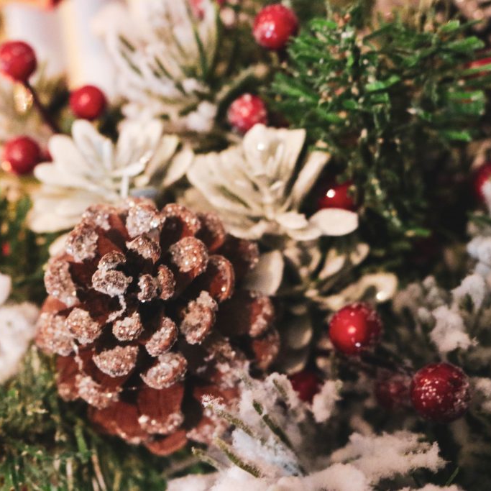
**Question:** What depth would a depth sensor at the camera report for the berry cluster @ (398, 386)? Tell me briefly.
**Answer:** Around 17.1 cm.

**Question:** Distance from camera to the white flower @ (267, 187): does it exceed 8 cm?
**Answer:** yes

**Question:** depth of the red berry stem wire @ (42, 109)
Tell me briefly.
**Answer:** About 20.6 cm.

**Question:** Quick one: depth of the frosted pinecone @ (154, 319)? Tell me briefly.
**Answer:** 16.3 cm or so.

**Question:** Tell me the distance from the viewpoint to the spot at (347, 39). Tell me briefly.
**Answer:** Close to 16.5 cm.

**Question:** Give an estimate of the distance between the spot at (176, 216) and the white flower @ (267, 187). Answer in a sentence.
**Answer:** It comes to 2.2 cm.

